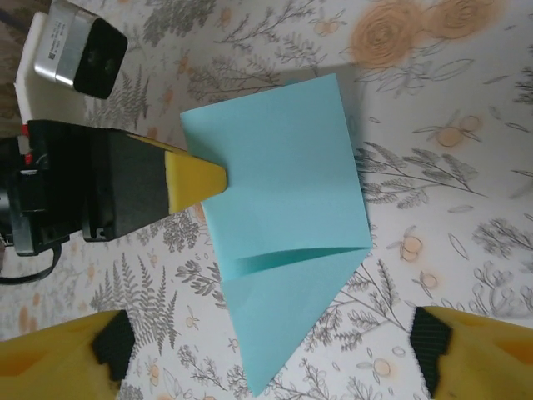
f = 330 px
- the blue paper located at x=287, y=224 distance from viewpoint: 0.199 m
- the blue paper side-to-side offset from the fingertips: right by 0.011 m
